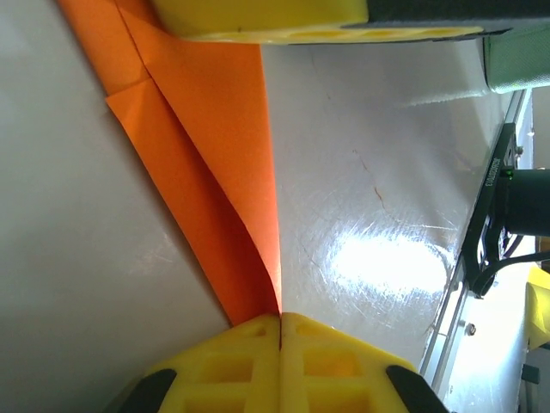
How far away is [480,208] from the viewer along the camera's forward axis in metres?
0.288

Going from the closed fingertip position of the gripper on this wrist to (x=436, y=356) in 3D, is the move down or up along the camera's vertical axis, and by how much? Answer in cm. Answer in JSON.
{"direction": "down", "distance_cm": 6.8}

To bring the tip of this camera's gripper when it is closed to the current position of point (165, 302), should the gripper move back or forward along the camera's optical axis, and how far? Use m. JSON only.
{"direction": "back", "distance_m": 0.019}

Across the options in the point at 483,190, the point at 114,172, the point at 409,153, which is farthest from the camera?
the point at 483,190

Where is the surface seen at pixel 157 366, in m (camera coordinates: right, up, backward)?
(-0.024, -0.033, -0.068)

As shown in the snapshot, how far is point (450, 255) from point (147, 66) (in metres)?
0.238

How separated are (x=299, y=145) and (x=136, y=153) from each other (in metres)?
0.053

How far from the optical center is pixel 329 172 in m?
0.119

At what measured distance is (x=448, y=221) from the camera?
0.755 ft

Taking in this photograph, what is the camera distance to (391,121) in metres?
0.155

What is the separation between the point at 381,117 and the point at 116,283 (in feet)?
0.408

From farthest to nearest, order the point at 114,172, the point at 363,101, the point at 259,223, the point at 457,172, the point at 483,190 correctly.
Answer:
the point at 483,190 > the point at 457,172 > the point at 363,101 > the point at 259,223 > the point at 114,172

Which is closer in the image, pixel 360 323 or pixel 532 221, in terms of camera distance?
pixel 360 323

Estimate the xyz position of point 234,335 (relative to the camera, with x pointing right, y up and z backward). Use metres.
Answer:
(-0.010, -0.030, -0.078)

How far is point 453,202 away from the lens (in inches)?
9.37

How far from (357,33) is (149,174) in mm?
49

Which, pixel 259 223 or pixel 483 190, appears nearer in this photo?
pixel 259 223

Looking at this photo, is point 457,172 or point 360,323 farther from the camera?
point 457,172

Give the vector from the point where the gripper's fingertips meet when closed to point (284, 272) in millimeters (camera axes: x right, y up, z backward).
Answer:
(1, 14, -11)

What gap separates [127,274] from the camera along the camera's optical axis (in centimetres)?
6.8

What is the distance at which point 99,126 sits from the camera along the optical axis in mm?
62

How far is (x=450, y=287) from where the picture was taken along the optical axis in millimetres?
244

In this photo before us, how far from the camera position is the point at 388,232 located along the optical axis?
0.522ft

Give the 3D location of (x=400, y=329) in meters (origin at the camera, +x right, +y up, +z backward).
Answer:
(0.066, -0.065, -0.178)

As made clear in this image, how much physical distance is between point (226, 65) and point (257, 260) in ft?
0.160

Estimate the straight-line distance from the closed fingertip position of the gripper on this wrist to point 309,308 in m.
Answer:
0.024

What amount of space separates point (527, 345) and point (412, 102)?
762mm
